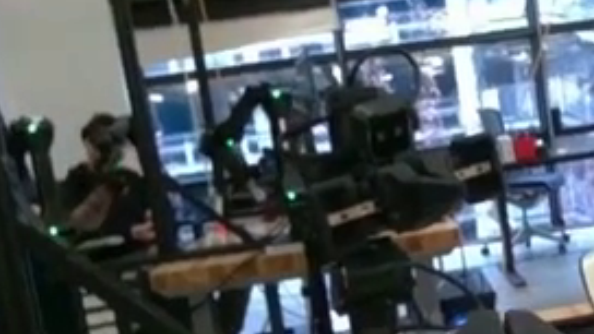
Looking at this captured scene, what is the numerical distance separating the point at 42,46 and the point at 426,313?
124.07 inches

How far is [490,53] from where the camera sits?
167.34 inches

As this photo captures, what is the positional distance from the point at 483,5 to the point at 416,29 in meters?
0.436

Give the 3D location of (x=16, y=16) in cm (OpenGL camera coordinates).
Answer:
(-123.1, 66.8, -359.2)

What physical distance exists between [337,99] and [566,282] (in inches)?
117.96

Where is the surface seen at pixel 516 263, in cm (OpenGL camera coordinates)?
(123.3, -53.8, -385.4)

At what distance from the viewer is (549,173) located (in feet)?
13.600

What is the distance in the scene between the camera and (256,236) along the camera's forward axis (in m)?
2.068

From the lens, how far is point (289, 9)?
4.355m

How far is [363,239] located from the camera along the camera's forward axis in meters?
0.609

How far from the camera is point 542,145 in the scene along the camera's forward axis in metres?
4.052

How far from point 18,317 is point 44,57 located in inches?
117.71

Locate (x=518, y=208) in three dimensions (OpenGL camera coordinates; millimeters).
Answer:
(1333, -244, -4141)

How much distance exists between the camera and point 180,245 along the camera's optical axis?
2177 mm

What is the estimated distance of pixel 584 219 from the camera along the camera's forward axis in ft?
13.601

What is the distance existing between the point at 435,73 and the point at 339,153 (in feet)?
12.249

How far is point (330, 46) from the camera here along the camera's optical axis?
433.4 cm

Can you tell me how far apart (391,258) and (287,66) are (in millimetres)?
3687
